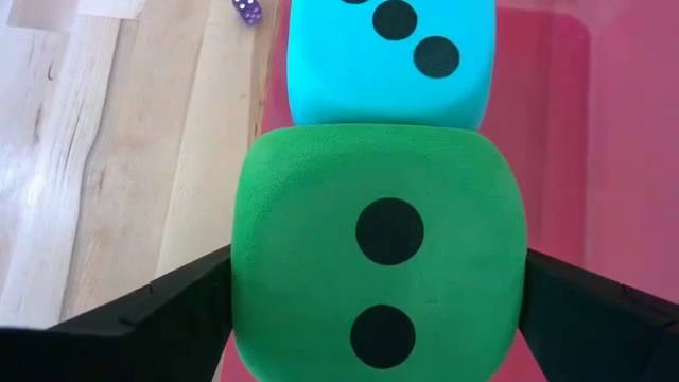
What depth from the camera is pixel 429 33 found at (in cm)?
12.8

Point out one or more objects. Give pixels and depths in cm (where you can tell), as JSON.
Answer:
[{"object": "tiny purple die", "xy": [247, 13]}, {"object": "green die", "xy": [379, 255], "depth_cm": 8.5}]

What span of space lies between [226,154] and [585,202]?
214 millimetres

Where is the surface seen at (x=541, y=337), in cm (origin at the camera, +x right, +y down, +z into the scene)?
(5.1, 3.7, 8.6)

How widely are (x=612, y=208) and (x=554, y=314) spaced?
15.8cm

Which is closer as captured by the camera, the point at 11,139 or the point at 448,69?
the point at 448,69

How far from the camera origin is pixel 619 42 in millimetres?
211

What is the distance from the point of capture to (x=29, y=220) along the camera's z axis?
20.4 centimetres

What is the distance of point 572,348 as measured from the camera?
0.077 meters

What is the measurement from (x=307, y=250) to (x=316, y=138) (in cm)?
2.8

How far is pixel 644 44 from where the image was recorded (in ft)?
0.653

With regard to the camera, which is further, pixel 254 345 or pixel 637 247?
pixel 637 247

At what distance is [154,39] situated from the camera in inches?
8.62

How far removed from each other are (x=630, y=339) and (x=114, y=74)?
0.888 feet

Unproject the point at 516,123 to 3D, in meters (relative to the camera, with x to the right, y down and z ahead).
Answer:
(0.105, -0.042, 0.206)

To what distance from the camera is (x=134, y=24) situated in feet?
0.724

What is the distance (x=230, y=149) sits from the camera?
0.208m
